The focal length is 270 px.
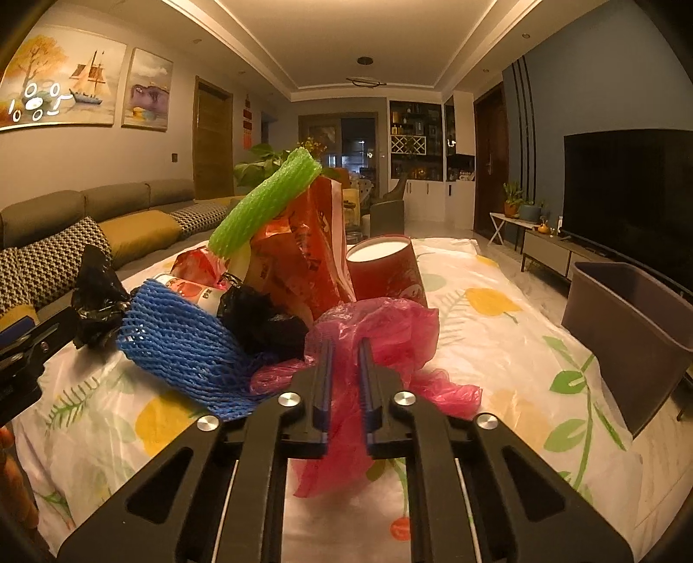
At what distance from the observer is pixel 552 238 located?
5.624 feet

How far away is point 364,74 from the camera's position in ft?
11.258

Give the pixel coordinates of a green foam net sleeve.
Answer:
(264, 201)

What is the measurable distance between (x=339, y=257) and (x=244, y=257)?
85mm

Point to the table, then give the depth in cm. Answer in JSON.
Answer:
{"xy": [497, 328], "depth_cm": 21.5}

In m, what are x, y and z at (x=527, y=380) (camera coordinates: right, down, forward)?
(0.133, 0.072, 0.156)

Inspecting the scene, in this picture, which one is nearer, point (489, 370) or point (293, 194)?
point (489, 370)

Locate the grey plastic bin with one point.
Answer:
(624,325)

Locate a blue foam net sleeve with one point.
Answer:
(182, 341)

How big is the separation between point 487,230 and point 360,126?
9.892 feet

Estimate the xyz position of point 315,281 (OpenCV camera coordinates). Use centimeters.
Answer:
(-2.3, -0.1, 19.6)

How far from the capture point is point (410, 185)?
15.356ft

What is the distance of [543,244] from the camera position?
67.09 inches

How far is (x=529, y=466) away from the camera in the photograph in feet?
0.146

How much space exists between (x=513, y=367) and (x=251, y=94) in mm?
4757

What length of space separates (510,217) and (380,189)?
2857 mm

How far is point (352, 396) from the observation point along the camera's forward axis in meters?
0.108

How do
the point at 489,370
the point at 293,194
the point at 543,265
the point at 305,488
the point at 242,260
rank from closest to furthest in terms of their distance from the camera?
1. the point at 305,488
2. the point at 489,370
3. the point at 293,194
4. the point at 242,260
5. the point at 543,265

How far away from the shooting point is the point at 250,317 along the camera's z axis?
0.190 metres

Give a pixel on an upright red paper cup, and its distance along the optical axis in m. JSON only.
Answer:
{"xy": [385, 272], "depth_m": 0.183}

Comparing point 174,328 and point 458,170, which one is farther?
point 458,170

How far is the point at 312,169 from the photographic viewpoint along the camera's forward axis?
0.196m

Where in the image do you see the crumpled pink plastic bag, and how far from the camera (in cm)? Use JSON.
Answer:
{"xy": [381, 333], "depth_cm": 13.2}
